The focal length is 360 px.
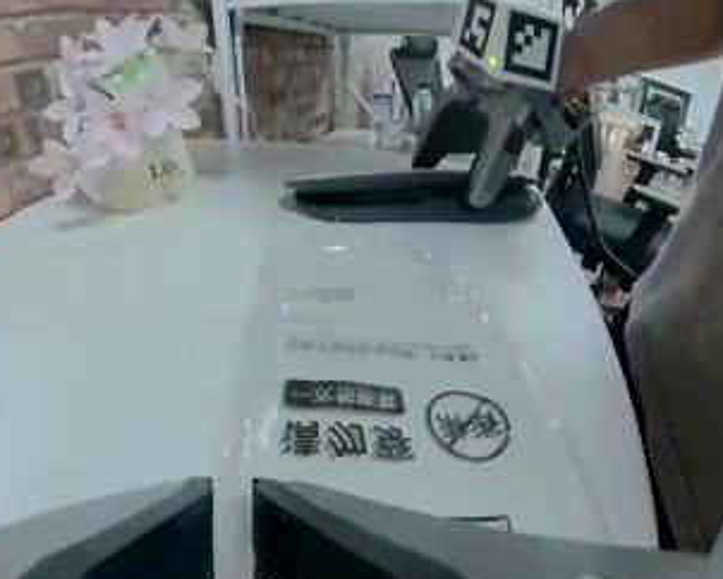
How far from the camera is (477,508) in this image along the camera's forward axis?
0.139 m

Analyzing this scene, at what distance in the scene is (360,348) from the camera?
20.5 cm

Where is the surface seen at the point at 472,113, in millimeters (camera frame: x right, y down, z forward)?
(124, -182, 377)

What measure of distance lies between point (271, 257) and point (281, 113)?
927 millimetres

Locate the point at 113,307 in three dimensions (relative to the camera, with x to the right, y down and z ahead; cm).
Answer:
(-16.2, 1.2, 20.0)

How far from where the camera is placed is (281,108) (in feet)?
3.348

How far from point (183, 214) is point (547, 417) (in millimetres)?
339

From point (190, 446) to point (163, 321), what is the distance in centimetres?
9.2

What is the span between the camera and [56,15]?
0.962ft

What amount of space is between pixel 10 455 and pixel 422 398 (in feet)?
0.669

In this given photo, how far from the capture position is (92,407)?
0.452ft

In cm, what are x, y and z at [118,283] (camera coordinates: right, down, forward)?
(-17.5, -0.6, 22.2)

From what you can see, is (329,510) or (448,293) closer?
(329,510)

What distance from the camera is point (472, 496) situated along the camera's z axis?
143 mm

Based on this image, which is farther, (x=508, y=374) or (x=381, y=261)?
(x=381, y=261)

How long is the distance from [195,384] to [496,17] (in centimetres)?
35.4

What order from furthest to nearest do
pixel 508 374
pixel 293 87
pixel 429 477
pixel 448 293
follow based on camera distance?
pixel 293 87, pixel 448 293, pixel 508 374, pixel 429 477

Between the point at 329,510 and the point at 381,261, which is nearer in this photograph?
the point at 329,510

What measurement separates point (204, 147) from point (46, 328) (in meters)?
0.487

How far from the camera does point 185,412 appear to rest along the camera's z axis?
15.0 centimetres

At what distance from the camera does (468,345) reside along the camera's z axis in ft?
0.720

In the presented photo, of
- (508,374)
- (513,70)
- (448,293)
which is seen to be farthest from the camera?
(513,70)

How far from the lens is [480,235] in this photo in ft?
1.129
